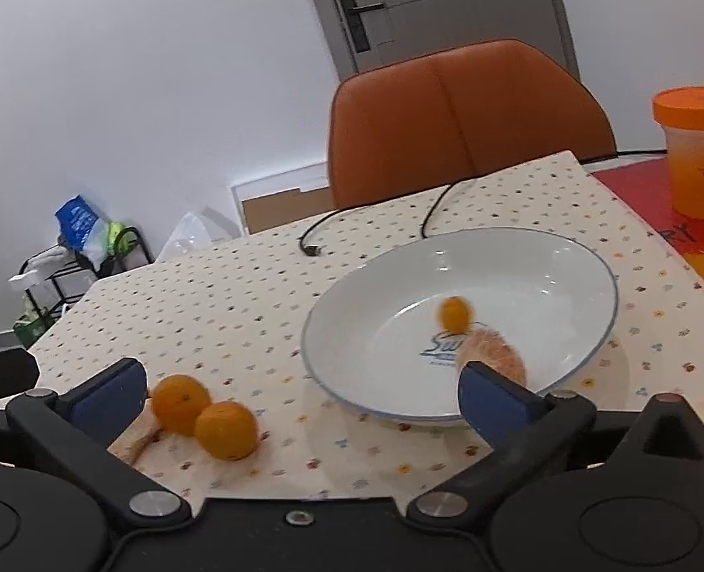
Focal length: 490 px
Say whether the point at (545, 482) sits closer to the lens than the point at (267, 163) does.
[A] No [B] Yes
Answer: B
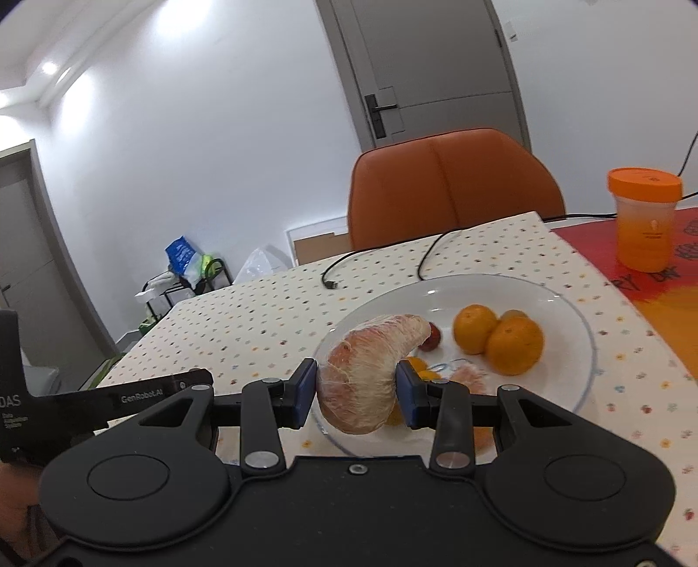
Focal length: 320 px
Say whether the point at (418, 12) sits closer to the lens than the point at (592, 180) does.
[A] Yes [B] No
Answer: B
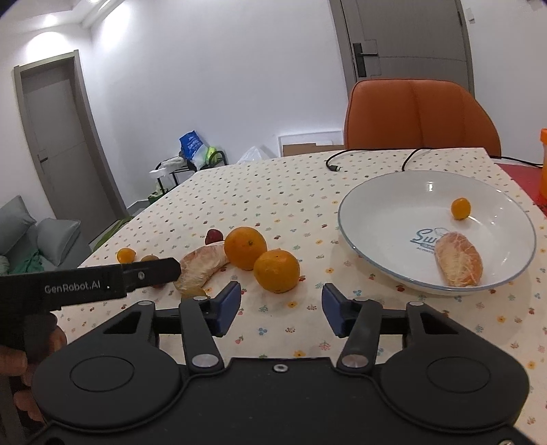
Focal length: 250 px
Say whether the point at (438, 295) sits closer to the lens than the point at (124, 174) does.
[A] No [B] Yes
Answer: B
